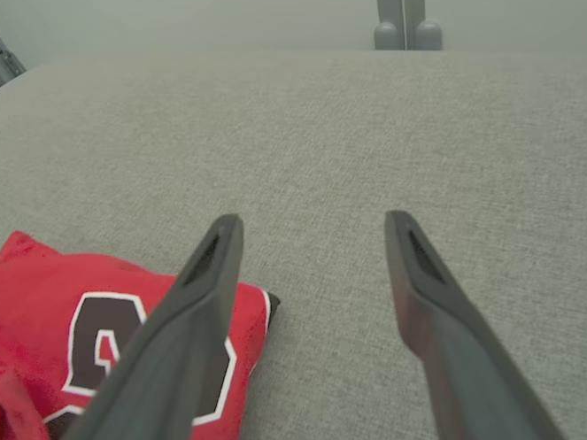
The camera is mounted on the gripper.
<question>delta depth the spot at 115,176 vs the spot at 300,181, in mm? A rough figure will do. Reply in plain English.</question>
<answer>Something like 56 mm.</answer>
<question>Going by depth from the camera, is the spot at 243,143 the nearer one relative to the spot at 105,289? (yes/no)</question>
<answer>no</answer>
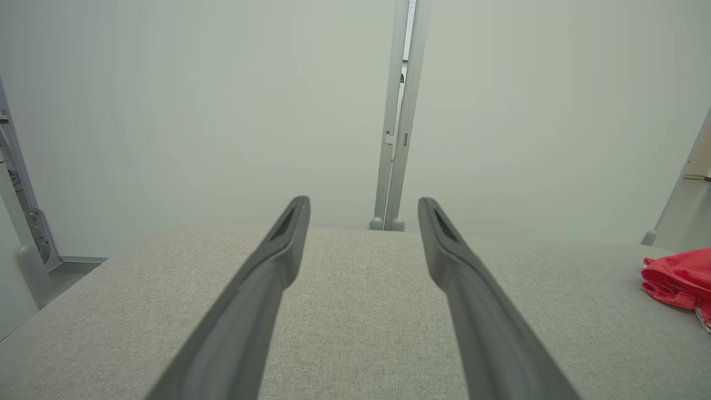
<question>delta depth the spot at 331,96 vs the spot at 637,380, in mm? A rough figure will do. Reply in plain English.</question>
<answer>Something like 467 mm.</answer>
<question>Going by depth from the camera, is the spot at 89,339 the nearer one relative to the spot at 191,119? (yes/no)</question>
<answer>yes</answer>
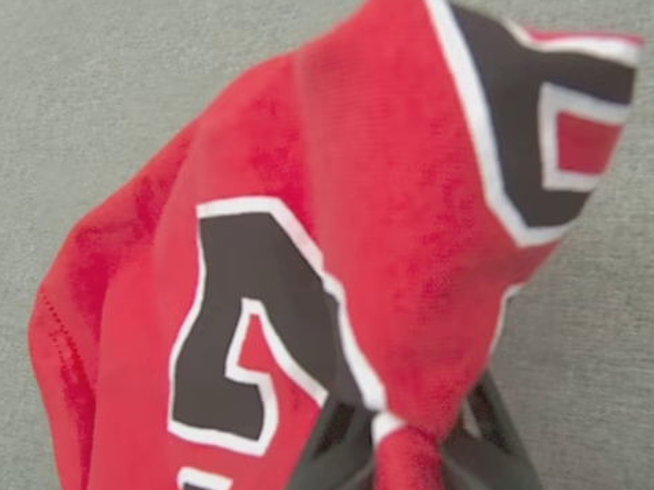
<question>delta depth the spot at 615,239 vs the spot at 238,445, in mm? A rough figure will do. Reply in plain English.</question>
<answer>Something like 70 mm.</answer>
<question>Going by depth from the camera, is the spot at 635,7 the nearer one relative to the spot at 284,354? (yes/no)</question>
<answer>no</answer>
